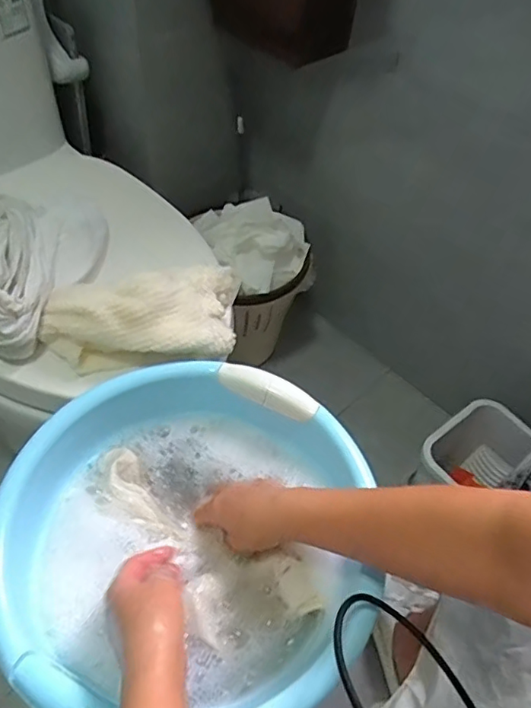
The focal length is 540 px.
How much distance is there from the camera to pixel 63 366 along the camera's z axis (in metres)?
0.598

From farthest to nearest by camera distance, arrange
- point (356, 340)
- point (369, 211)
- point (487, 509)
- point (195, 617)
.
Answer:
1. point (356, 340)
2. point (369, 211)
3. point (195, 617)
4. point (487, 509)

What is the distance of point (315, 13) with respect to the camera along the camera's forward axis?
2.572 ft

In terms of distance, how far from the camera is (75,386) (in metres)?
0.592

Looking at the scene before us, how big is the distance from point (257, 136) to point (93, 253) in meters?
0.514

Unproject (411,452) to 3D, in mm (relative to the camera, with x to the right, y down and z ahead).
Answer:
(265, 178, 982)

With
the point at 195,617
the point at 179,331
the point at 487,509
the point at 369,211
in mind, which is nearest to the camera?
the point at 487,509

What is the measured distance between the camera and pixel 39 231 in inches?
25.12

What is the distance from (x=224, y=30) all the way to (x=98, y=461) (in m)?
0.712

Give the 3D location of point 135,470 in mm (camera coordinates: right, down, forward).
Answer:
(-138, 123, 578)

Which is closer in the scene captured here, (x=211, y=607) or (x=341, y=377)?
(x=211, y=607)

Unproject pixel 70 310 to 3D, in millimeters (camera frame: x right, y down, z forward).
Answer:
(-208, -47, 580)

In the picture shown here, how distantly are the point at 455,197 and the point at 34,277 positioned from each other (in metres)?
0.821

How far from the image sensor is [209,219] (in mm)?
1031

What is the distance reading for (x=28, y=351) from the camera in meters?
0.592

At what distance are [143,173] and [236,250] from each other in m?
0.263

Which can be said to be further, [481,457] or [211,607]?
[481,457]

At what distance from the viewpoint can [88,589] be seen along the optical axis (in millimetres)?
492

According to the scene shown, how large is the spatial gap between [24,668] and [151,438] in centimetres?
24.7

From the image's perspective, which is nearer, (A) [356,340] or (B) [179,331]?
(B) [179,331]

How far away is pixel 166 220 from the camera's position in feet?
2.529

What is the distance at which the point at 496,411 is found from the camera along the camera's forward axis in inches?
35.82

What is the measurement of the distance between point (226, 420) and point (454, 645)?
33.6 centimetres
